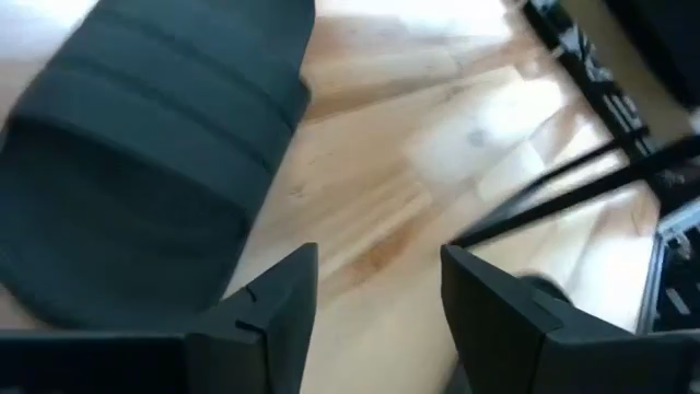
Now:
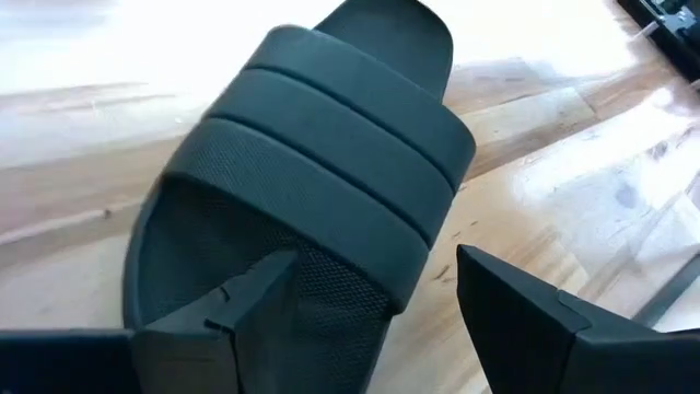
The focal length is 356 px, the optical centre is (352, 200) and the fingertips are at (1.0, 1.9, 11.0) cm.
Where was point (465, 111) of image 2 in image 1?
[331, 58]
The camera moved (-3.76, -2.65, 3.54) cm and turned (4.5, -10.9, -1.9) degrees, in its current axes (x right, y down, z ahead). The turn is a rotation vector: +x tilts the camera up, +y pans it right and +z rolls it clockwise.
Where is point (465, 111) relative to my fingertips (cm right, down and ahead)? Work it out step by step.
Same point in image 1: (331, 58)
Lens distortion: small
Without the rotation = (331, 58) rotated by (-4.5, 10.9, 1.9) degrees = (403, 89)
Disparity in x = 403 - 465 = -62 px
Pixels from centre = 403 - 352 = 51 px
Depth = (focal length * move right - pixels from centre * move ahead) / disparity = (356 * (-3.76) - 51 * 3.54) / (-62) = (-1338.56 - 180.54) / (-62) = -1519.1 / (-62) = 24.5 cm
Right of the camera = (x - centre x) * depth / focal length = (465 - 352) * 24.5 / 356 = 7.8 cm
Down from the camera = (y - centre y) * depth / focal length = (111 - 200) * 24.5 / 356 = -6.1 cm
From the fingertips = (right, down, depth) - fingertips = (7.8, -6.1, 24.5) - (1.0, 1.9, 11.0) = (6.8, -8.0, 13.5) cm
Between the fingers? no
